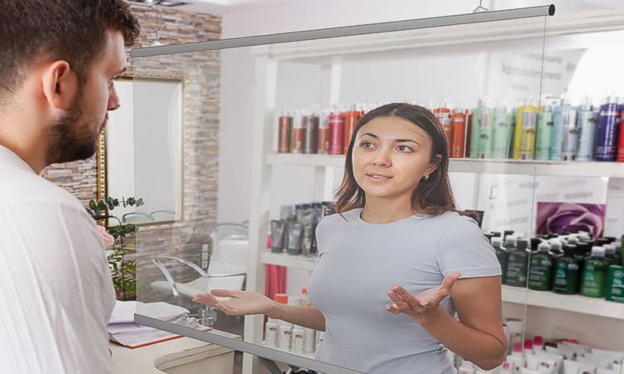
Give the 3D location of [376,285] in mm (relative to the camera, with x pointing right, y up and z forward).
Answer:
(149, -228, 1475)

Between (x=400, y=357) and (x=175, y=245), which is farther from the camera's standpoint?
(x=175, y=245)

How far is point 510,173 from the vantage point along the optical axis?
1354 millimetres

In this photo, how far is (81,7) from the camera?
2.98ft

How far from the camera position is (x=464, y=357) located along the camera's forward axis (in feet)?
4.60

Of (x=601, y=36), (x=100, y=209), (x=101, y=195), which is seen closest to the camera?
(x=601, y=36)

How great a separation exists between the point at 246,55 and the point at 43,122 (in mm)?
921

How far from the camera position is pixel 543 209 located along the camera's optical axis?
2.75 metres

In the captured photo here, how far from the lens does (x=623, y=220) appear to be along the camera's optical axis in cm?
243

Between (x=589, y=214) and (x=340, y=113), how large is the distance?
1.47m

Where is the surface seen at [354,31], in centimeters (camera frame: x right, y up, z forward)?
(10, 37, 154)

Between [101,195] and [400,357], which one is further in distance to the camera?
[101,195]

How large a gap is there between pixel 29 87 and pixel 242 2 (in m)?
4.08

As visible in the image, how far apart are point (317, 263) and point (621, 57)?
75.6 inches

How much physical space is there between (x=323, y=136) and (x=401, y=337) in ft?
1.77

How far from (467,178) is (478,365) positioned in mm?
414

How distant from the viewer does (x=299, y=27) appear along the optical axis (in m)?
4.76

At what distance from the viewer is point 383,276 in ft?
4.80

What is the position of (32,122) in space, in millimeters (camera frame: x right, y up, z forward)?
(-390, 90, 891)

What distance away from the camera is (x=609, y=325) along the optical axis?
7.28 feet

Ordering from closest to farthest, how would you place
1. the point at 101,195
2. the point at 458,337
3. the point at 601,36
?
1. the point at 458,337
2. the point at 601,36
3. the point at 101,195

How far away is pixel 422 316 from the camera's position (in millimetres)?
1404

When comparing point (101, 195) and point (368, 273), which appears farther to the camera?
point (101, 195)
